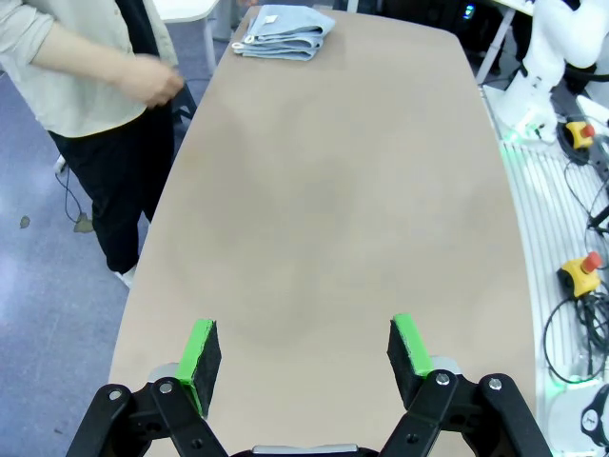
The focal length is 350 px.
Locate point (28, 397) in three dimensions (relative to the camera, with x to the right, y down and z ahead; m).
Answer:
(-1.221, 0.717, 1.052)

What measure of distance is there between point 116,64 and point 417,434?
0.58 metres

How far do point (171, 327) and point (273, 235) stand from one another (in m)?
0.19

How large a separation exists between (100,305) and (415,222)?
1.34m

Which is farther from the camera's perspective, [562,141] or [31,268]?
[31,268]

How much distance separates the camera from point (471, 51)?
2.25 meters

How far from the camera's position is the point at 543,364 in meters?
0.53

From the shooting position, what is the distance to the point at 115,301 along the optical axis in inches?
51.28

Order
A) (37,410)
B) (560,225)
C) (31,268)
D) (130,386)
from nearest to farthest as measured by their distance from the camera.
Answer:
(130,386)
(560,225)
(37,410)
(31,268)

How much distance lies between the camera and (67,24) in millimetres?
389

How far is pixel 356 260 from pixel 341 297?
5.9 centimetres

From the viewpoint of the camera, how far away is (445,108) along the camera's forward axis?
0.64 m

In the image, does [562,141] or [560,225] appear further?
[562,141]

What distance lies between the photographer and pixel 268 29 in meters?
0.70

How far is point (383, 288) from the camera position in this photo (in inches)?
18.02

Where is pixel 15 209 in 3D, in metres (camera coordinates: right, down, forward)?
(-1.620, -0.148, 1.458)

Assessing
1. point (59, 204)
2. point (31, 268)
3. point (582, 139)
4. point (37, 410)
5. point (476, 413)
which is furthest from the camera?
point (59, 204)

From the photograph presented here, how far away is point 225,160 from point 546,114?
2.783ft

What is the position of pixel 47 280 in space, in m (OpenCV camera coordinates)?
(-1.207, 0.209, 1.305)

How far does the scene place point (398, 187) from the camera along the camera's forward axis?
1.764ft

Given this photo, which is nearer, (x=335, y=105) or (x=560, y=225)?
(x=335, y=105)

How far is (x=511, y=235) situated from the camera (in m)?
0.51

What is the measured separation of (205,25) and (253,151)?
80.3 cm
